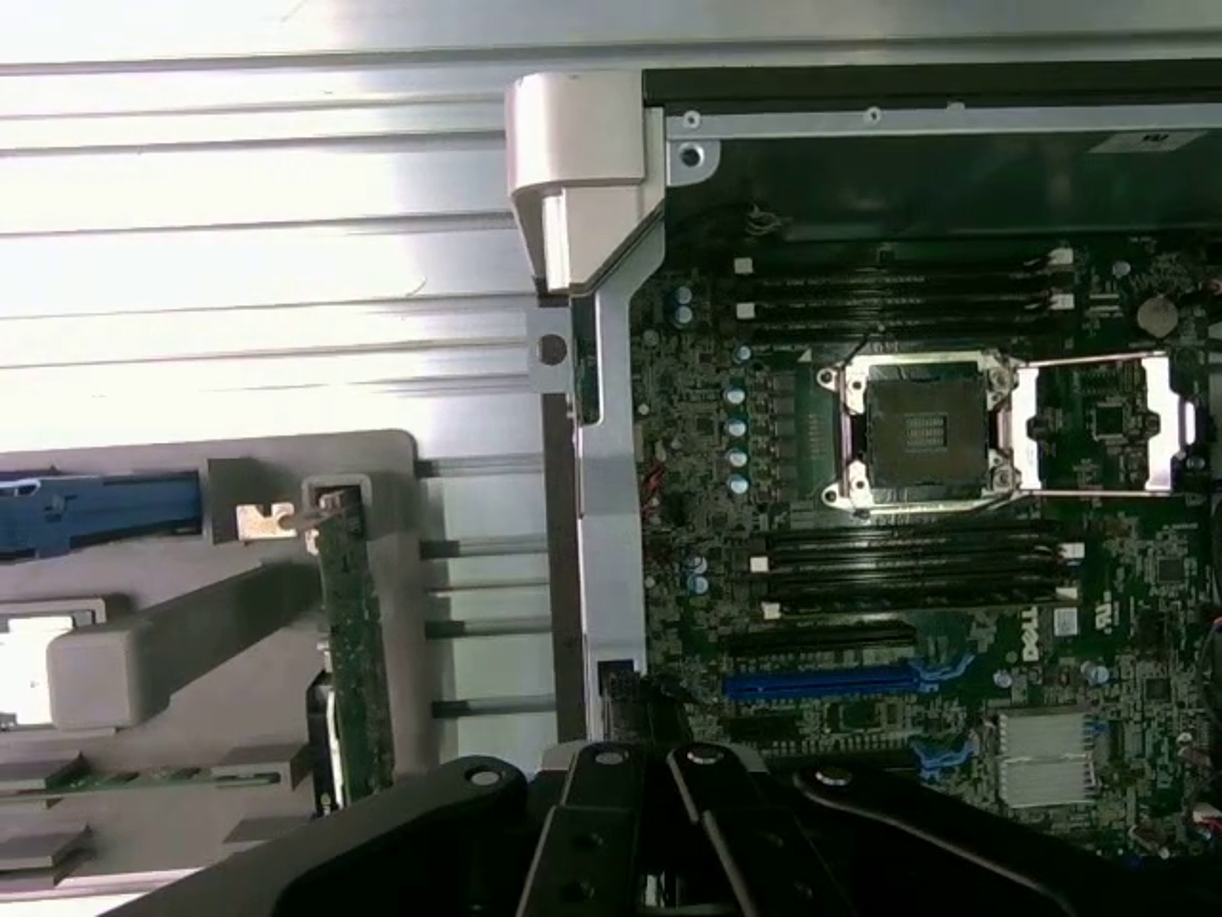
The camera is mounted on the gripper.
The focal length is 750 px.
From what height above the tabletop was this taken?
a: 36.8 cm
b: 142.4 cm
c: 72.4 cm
a: 36.8 cm
